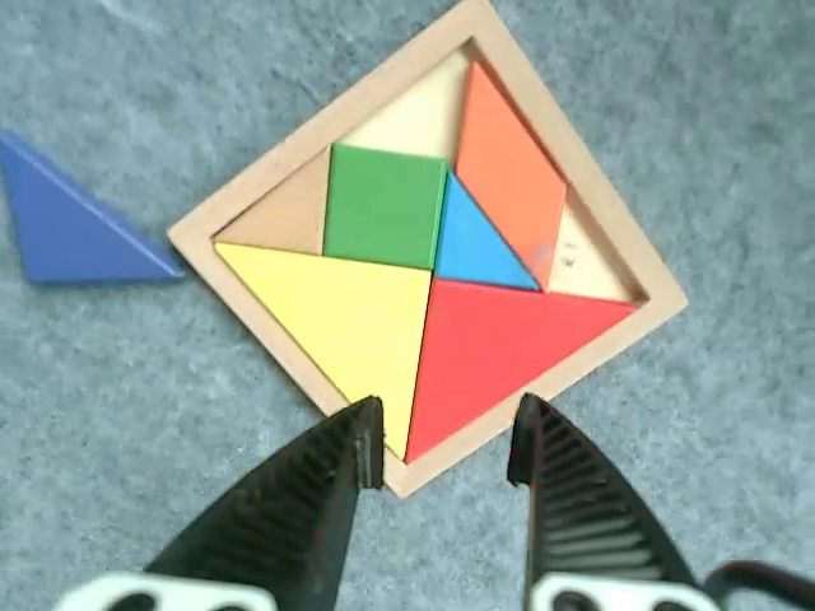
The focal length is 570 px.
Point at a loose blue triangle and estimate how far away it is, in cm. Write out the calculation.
Position in the image: (70, 223)
Opposite edges: (31, 282), (94, 200)
Size in pixels = sqrt((94 - 31)^2 + (282 - 200)^2) = 103 px
True size ≈ 3.3 cm
Distance = focal length * true size / size in pixels = 570 * 3.3 / 103 = 18.3 cm
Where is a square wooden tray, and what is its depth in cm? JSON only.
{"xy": [191, 237], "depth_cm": 17.7}
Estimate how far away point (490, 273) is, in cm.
18.3
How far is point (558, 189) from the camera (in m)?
0.180
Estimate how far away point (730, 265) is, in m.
0.196
